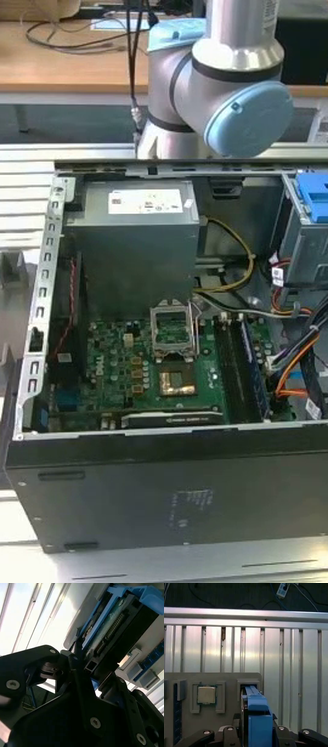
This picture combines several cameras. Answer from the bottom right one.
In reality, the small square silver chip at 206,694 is 3.3 cm wide.
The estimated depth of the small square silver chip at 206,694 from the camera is 24.9 cm.
